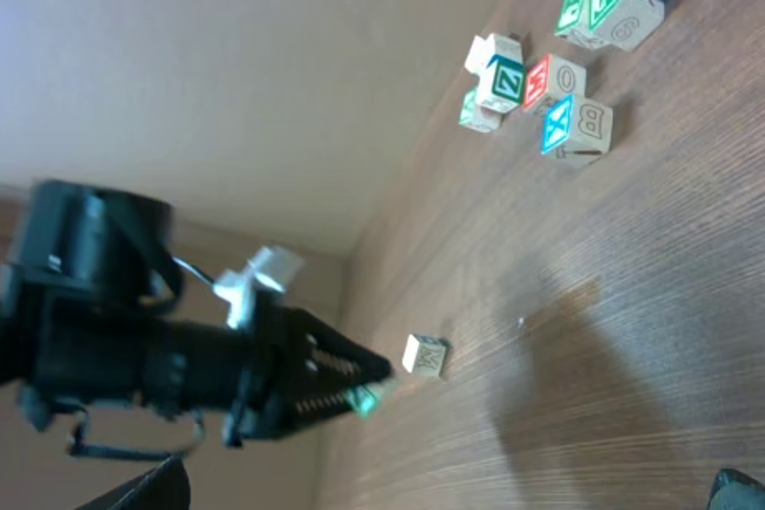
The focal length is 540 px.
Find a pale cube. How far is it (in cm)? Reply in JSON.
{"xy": [426, 348], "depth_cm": 49.1}
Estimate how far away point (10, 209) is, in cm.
86.4
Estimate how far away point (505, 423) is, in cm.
37.1
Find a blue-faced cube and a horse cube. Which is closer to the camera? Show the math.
Blue-faced cube: at (577, 129), depth ~ 31.4 cm
Horse cube: at (558, 75), depth ~ 35.5 cm
Depths: 31.4 < 35.5
Answer: blue-faced cube
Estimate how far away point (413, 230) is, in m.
0.693
